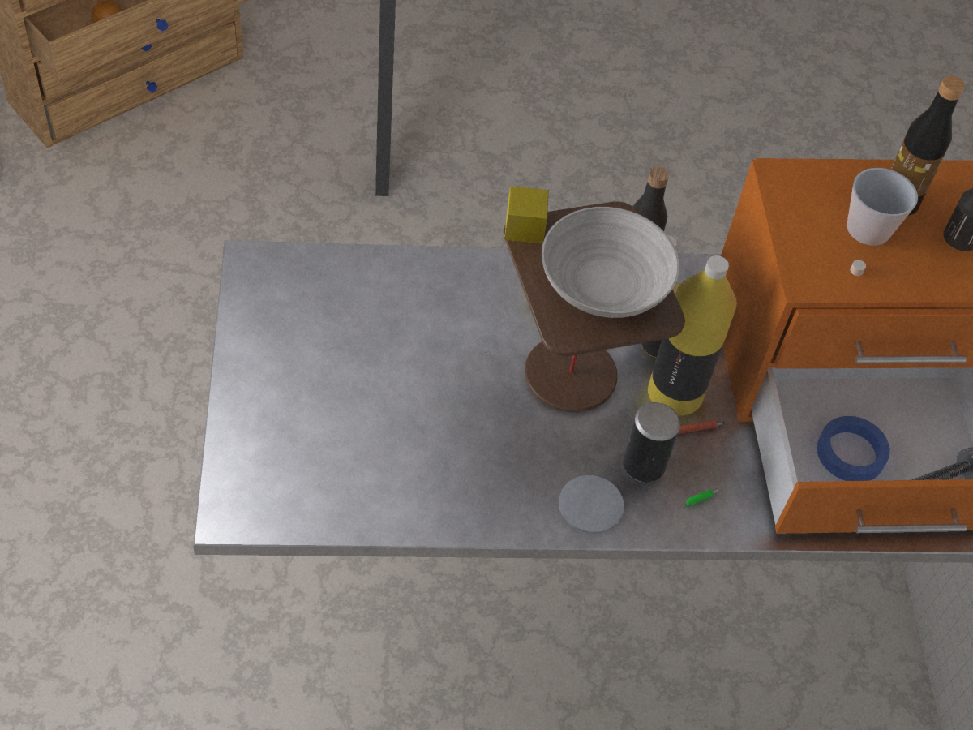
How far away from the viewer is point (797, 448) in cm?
214.4

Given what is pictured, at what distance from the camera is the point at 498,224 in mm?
3571

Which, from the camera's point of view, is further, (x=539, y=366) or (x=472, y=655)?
(x=472, y=655)

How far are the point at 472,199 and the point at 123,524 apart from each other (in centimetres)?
122.8

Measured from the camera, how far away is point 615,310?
196.7 centimetres

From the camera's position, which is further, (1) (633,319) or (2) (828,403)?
(2) (828,403)

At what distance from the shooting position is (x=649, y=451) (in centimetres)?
203.2

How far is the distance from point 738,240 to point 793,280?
22.5cm

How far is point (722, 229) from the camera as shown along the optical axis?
3.621 metres

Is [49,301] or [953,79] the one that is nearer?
[953,79]

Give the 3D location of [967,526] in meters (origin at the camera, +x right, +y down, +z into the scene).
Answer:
(0.706, 0.236, 2.073)

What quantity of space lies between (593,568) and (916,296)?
1228mm

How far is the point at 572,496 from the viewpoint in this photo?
207.4cm

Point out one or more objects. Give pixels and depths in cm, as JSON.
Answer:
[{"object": "block", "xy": [526, 214], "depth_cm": 199.4}]

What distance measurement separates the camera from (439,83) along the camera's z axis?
3.855 meters

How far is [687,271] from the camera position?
2.355m

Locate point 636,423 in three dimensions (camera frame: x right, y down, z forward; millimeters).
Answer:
(214, 84, 2020)

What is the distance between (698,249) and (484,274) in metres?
1.378
